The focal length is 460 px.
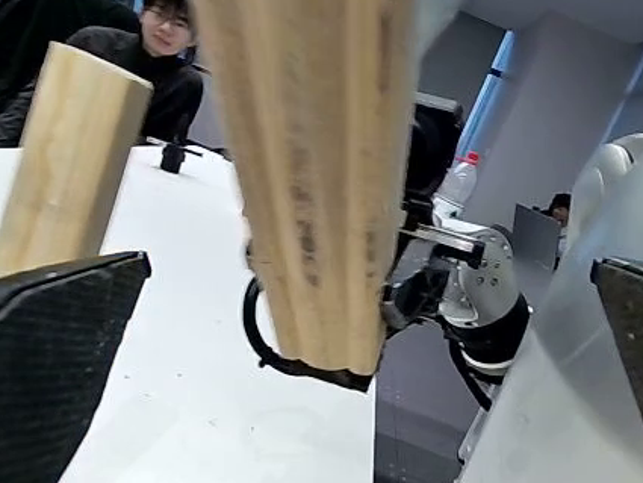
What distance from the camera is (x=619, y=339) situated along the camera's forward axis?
82mm

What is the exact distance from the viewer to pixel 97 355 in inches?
3.44

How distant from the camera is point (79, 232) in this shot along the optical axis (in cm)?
20.3

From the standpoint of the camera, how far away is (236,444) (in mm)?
359

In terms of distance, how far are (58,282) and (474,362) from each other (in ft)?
1.095

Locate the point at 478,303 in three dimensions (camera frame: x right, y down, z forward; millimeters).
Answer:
(115, 46, 324)

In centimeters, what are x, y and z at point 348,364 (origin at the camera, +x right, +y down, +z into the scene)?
(1.0, 4.6, 17.0)

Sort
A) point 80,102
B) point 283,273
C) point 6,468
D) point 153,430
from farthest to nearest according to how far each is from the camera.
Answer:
point 153,430
point 80,102
point 283,273
point 6,468

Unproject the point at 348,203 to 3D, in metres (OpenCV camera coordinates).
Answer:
(0.007, -0.010, 0.115)

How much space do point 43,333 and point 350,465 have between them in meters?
0.347

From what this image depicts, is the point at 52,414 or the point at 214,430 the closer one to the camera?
the point at 52,414

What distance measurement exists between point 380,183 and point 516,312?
0.897 ft

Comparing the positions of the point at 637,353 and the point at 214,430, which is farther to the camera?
the point at 214,430

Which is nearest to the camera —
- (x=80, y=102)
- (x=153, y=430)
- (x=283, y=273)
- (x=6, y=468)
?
(x=6, y=468)

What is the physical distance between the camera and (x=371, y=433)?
0.413 metres

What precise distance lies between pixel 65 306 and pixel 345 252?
2.72 inches

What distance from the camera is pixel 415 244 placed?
19.6cm

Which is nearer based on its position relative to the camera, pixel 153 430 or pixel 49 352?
pixel 49 352

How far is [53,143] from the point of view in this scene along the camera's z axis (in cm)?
20.1

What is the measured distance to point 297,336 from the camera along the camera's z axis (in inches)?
6.46

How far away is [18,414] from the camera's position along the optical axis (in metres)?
0.068

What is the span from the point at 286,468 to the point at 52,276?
12.52 inches

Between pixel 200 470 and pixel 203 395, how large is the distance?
8.0 centimetres
